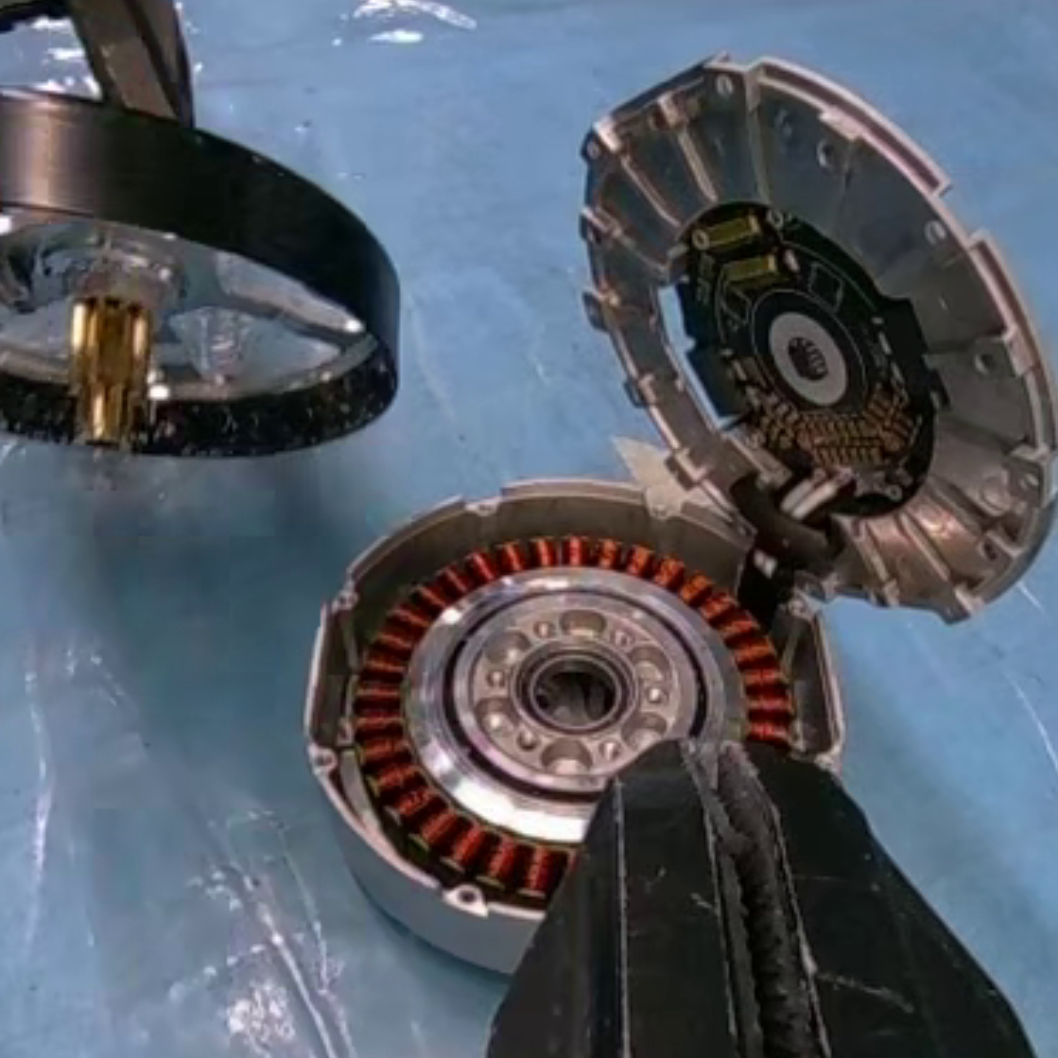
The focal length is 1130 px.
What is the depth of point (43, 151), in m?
0.151
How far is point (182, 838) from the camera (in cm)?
21.0
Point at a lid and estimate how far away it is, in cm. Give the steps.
Location: (829, 347)
Opposite edges: (667, 79), (980, 602)
Apparent size = sqrt((980 - 667)^2 + (602 - 79)^2) = 610 px
Real size ≈ 8.6 cm
Distance from the camera = focal length * real size / apparent size = 1130 * 8.6 / 610 = 15.9 cm
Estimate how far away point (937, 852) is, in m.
0.217
